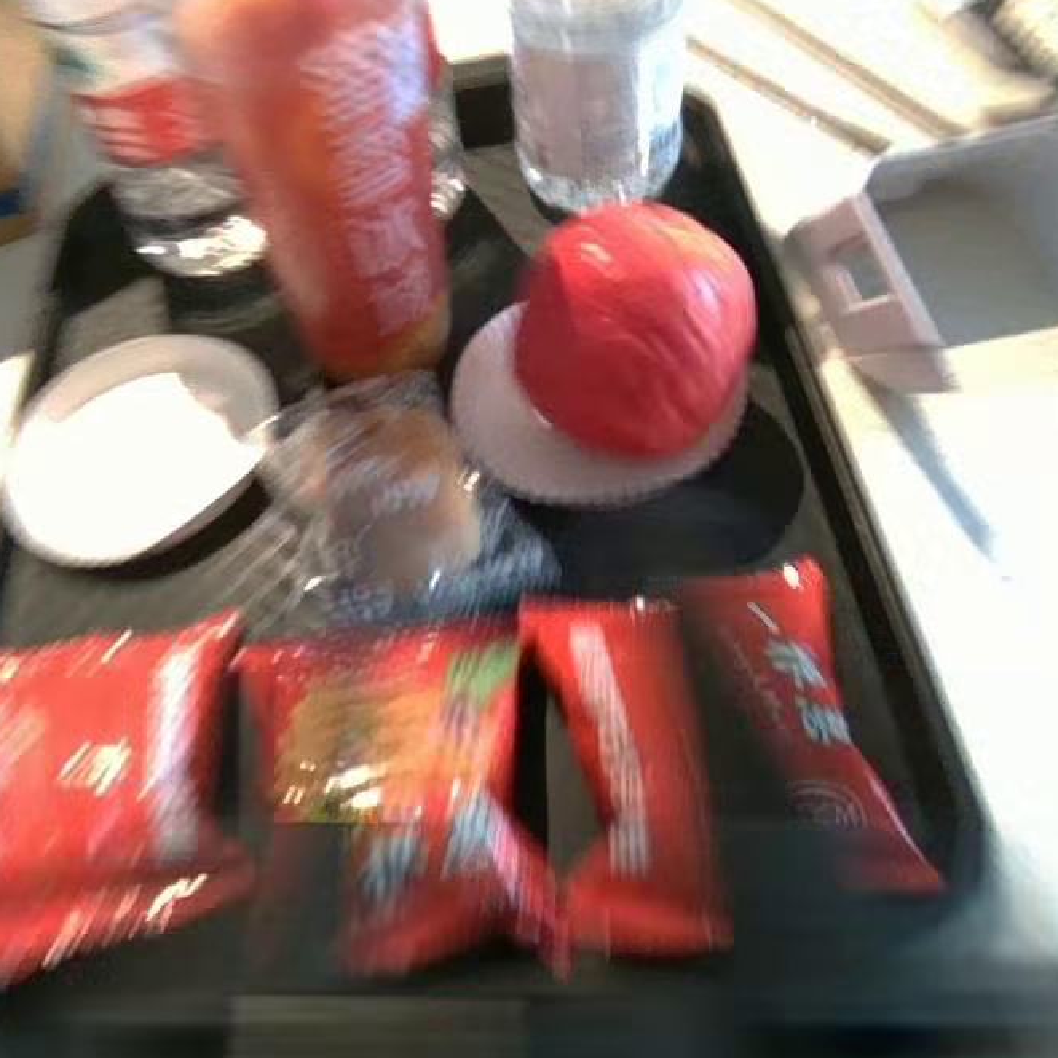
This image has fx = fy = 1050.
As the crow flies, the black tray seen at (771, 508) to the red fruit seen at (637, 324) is 9 cm.
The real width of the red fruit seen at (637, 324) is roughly 7 cm.
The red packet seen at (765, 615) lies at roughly 31 cm from the camera.
